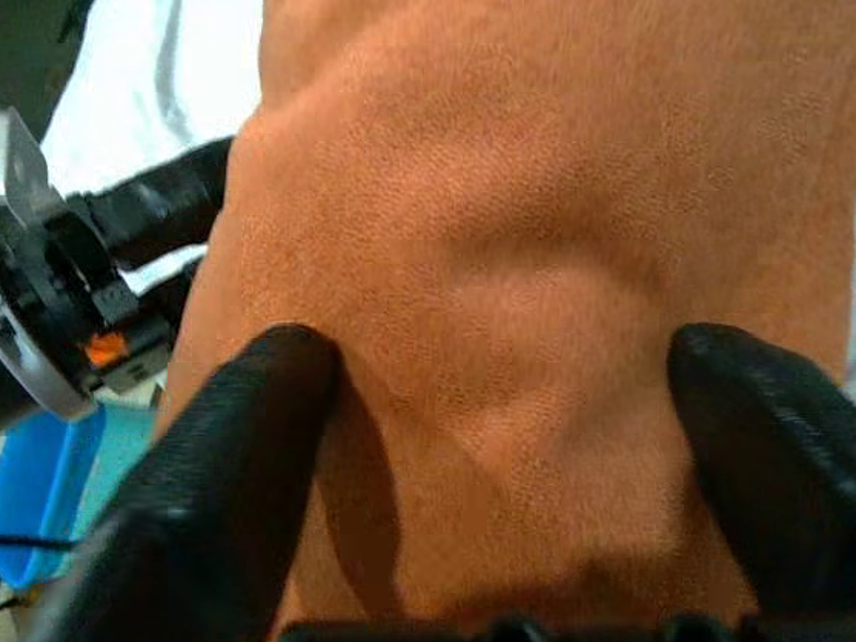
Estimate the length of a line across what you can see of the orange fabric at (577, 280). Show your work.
Physical span ≈ 12.1 cm
Endpoints: (202, 271), (849, 288)
Span in pixels = sqrt((849 - 202)^2 + (288 - 271)^2) = 647 px
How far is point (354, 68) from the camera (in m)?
0.112
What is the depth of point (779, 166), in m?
0.104
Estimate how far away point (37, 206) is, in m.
0.201
